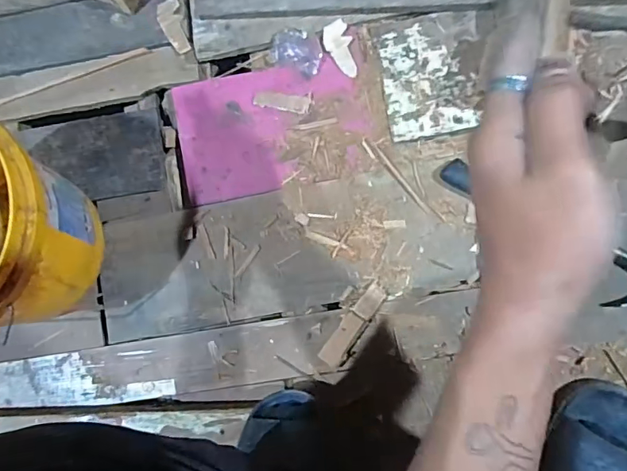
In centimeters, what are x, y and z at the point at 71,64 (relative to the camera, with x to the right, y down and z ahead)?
(-37.4, -26.1, 72.6)

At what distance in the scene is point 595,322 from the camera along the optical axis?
687 mm

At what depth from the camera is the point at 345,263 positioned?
2.302 ft

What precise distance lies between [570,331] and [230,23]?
2.118 ft

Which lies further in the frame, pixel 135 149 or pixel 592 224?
pixel 135 149

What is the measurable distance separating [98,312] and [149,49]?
40.1 cm

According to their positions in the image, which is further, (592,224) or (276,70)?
(276,70)

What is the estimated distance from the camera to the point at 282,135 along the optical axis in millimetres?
719

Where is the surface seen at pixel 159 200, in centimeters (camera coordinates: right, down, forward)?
(-24.1, -5.4, 73.9)

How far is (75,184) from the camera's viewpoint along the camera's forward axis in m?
0.701

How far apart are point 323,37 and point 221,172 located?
243 mm

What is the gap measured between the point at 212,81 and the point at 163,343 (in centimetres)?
39.6

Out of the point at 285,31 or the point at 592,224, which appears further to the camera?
the point at 285,31

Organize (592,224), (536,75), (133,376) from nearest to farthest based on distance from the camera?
1. (592,224)
2. (536,75)
3. (133,376)

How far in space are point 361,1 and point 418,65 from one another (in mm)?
122

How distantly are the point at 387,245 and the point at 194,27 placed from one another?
42.9 centimetres

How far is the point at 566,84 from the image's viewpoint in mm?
238

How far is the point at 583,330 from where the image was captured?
69.0 cm

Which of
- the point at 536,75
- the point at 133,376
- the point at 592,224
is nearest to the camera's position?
the point at 592,224

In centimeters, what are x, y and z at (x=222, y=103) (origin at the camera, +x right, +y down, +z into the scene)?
(-14.0, -19.6, 72.9)

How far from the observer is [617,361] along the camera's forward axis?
683mm

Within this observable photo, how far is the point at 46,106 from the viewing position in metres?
0.728

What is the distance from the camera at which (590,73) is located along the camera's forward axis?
25.41 inches
